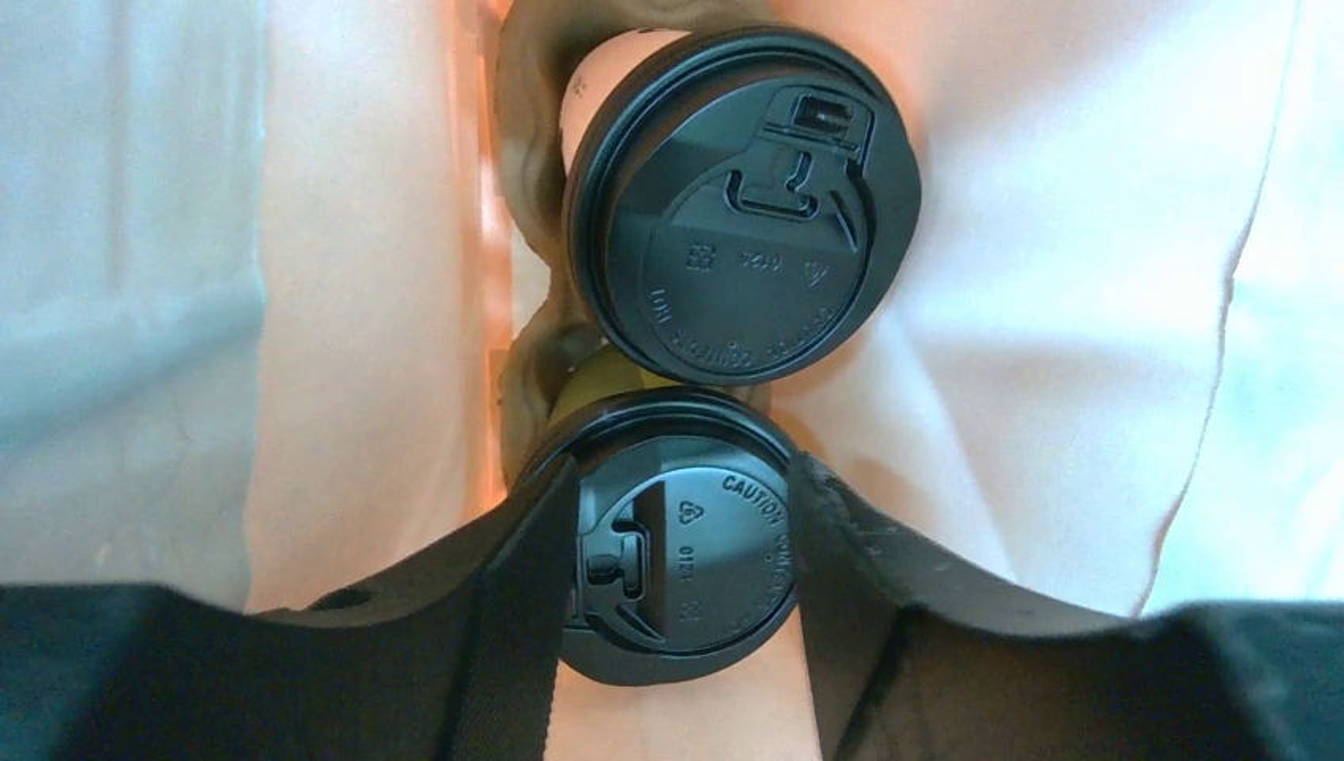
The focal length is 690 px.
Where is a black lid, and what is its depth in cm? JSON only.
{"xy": [683, 569], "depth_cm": 15.2}
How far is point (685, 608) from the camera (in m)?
0.156
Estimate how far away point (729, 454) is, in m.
0.148
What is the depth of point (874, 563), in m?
0.086
